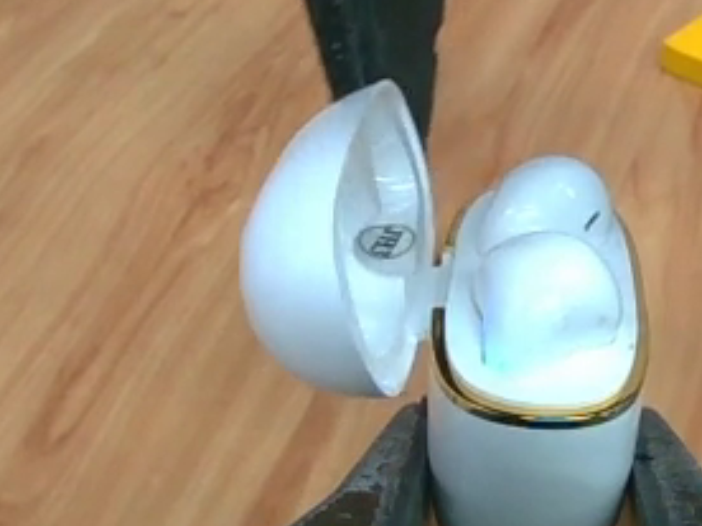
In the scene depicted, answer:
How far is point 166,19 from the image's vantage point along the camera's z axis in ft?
1.984

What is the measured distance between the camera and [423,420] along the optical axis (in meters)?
0.135

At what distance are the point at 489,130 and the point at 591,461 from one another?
0.441 meters

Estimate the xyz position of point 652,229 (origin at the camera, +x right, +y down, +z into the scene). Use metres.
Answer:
(0.138, -0.015, 0.488)

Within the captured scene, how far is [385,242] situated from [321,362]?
0.050 feet

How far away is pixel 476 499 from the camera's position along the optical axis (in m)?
0.110

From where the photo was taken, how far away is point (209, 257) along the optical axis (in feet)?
1.625

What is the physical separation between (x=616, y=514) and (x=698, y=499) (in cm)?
1.2

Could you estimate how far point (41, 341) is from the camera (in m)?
0.473

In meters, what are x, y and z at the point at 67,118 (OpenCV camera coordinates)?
(-0.131, -0.069, 0.558)

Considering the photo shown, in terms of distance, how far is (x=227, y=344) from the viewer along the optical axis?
46.5 cm

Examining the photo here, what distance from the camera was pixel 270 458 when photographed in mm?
428

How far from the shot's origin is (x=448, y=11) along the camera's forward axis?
0.596 metres

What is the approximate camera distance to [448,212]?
50.3cm

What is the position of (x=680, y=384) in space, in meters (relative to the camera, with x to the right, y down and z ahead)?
(0.135, 0.050, 0.434)

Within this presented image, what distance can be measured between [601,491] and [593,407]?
11 mm
